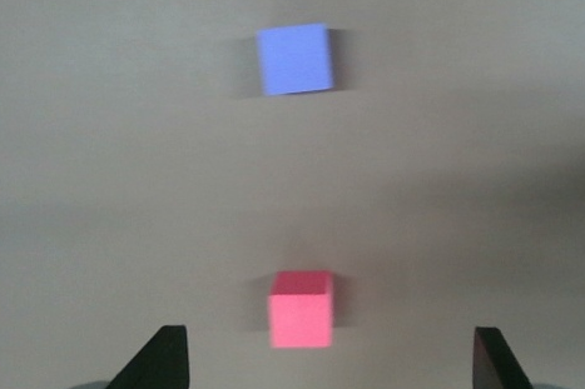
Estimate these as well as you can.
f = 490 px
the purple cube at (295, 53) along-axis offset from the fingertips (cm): 30.0
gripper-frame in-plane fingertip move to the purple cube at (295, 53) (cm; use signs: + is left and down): 5.1, -14.7
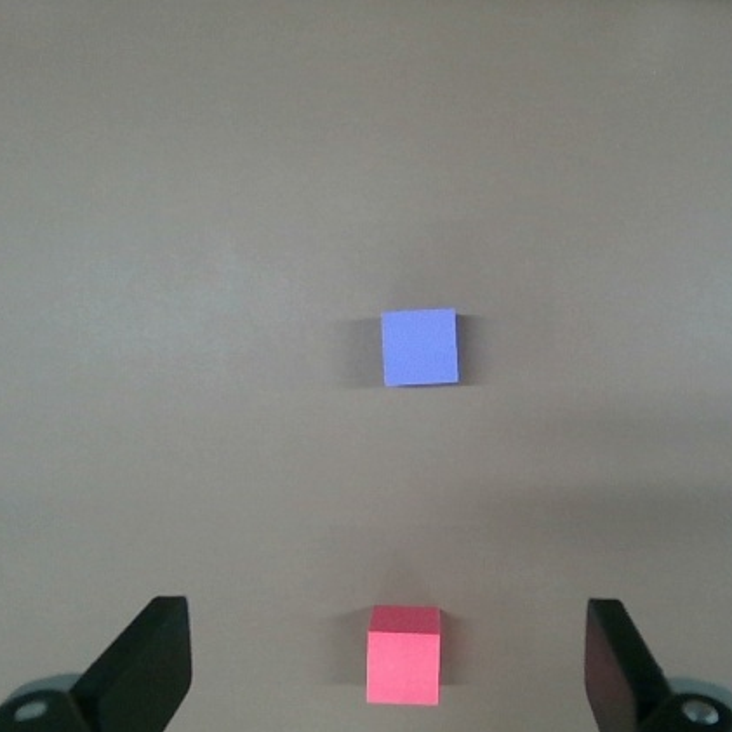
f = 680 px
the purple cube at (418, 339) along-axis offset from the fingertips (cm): 39.3
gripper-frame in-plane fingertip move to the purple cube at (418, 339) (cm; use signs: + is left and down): 0.0, -6.3
